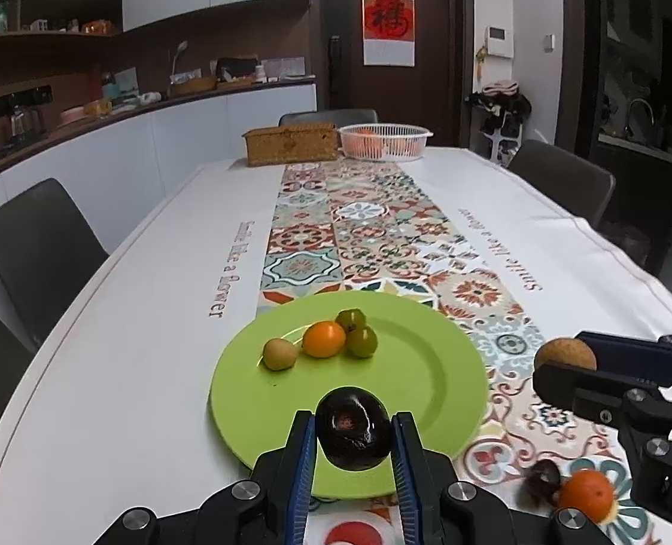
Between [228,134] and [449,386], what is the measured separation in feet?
6.180

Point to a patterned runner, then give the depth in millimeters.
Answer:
[358, 222], 584 millimeters

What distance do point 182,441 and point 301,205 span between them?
1.636ft

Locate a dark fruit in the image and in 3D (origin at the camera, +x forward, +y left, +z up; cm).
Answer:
(353, 428), at (10.1, -0.5, -4.6)

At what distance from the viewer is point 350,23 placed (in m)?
1.947

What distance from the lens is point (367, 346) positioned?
0.301 metres

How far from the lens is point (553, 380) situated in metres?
0.116

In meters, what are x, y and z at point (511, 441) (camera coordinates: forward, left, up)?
(0.227, -0.130, -0.121)

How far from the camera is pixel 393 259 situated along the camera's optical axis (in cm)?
47.2

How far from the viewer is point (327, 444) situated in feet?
0.335

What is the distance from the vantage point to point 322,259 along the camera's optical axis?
0.480 metres

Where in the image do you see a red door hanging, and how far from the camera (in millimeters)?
(388, 19), 1938 millimeters

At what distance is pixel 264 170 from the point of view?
944 millimetres

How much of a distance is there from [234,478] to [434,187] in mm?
679

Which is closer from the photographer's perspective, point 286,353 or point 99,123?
point 286,353

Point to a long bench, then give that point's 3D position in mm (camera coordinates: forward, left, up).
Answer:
(142, 306), at (416, 243, -35)

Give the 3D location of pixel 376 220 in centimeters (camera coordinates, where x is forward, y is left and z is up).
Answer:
(59.0, -6.4, 8.5)

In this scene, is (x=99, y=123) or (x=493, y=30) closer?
(x=99, y=123)

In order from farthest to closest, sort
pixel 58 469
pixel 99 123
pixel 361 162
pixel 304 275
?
pixel 99 123 → pixel 361 162 → pixel 304 275 → pixel 58 469

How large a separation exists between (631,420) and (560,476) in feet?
0.475

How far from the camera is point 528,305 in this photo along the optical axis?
375mm
